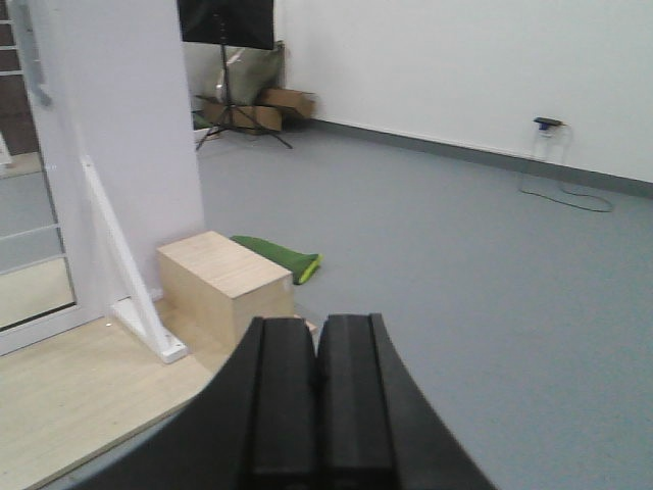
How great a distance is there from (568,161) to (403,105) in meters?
1.261

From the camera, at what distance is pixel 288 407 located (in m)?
0.098

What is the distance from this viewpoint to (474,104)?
342.4 centimetres

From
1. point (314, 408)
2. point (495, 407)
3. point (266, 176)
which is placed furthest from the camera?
point (266, 176)

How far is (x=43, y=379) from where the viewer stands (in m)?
1.449

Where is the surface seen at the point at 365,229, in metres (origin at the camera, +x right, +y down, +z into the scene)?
(0.270, 0.031, 2.472)

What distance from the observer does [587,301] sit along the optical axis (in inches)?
72.95

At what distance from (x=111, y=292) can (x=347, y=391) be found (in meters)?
1.803

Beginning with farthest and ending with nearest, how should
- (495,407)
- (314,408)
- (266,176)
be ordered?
(266,176) > (495,407) > (314,408)

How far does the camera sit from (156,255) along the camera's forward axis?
1818 mm

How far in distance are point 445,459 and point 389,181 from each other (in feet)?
10.360

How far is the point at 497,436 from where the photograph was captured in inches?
49.98

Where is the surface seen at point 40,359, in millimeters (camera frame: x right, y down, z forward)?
(-818, 414, 1534)

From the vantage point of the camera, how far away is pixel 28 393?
1.393 m

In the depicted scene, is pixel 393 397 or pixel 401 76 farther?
pixel 401 76

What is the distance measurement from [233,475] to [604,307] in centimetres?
205.8

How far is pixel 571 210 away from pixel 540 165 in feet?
1.995

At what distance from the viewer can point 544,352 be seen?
5.169 feet

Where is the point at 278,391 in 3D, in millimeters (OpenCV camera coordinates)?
(-7, 34, 103)

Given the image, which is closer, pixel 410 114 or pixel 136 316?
pixel 136 316

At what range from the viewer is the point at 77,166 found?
1.570 metres

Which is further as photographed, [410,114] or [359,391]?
[410,114]

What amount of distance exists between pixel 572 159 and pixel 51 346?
2941 millimetres
